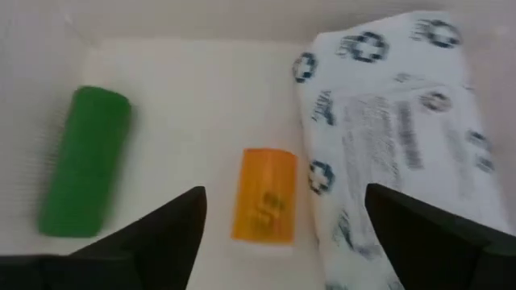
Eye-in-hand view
Q: Check which of the white printed packet at pixel (x=396, y=138) and the green block at pixel (x=85, y=161) is farther from the camera. Reply in plain English.
A: The green block is further.
Q: wondering how long the green block at pixel (x=85, y=161) is
Reply in plain English.
A: Estimated 11.4 cm.
